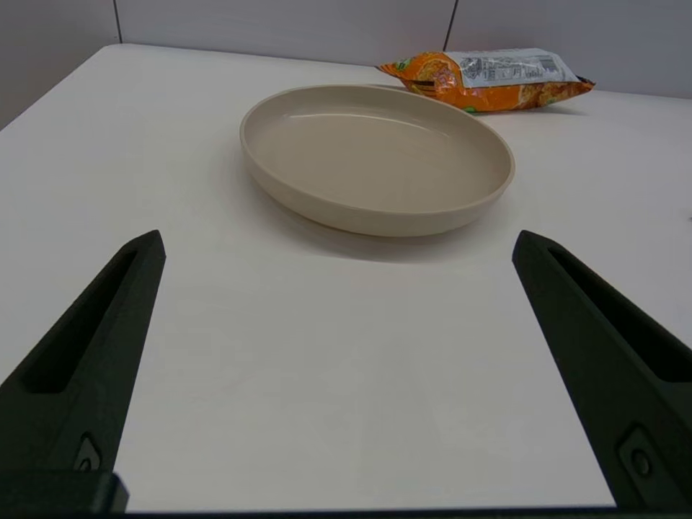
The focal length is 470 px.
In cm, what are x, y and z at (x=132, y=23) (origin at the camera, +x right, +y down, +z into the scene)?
(-25.3, -28.0, 53.3)

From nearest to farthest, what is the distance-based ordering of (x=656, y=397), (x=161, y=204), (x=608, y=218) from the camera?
(x=656, y=397), (x=161, y=204), (x=608, y=218)

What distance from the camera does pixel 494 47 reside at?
1.892 ft

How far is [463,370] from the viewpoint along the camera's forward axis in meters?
0.244

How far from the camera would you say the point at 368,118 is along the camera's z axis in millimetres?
439

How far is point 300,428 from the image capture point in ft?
0.676

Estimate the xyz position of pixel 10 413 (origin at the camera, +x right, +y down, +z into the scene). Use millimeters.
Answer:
(-50, 23, 65)

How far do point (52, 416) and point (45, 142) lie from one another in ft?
1.235

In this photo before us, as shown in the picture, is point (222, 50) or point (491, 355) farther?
point (222, 50)

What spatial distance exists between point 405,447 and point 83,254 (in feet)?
0.699

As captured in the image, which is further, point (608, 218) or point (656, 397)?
point (608, 218)

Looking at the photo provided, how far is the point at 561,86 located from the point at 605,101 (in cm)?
11.0

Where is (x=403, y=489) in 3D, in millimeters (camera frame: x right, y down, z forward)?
(23, 95, 192)

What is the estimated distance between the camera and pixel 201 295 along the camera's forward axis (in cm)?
25.8

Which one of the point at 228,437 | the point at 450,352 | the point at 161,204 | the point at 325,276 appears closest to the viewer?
the point at 228,437

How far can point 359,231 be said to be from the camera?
29.7 centimetres

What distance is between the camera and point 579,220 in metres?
0.370

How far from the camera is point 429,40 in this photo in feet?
1.856

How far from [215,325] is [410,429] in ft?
0.366

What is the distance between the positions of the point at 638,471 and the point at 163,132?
1.321ft

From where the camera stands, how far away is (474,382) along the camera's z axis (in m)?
0.239

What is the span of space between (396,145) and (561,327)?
32.4 centimetres

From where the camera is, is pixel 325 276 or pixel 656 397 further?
pixel 325 276
